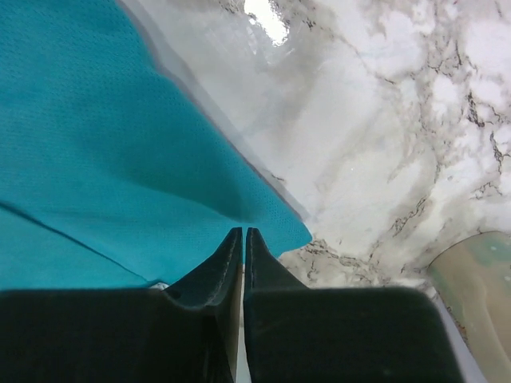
**Which way, and how far, should the hand shift sideways to be centered on the fabric located at (123, 187), in m? Format: JSON Use signs: + is right.**
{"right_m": -0.052}

**Can you tell how far the fabric located at (123, 187) is from the camera, in m? Format: JSON**
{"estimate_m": 0.135}

